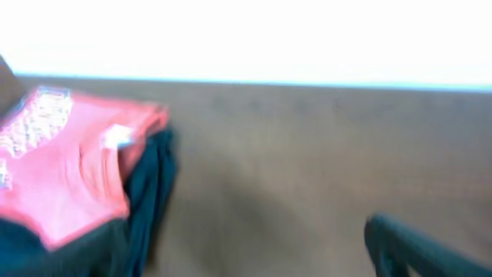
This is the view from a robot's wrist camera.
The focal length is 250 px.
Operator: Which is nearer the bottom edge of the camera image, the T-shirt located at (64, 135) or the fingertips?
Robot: The fingertips
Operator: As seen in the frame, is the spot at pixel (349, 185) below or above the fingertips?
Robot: Above
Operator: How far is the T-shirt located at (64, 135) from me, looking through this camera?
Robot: 0.321 m
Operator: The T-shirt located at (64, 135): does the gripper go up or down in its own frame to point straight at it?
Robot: Down
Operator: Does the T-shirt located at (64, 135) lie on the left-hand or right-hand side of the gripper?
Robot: Left
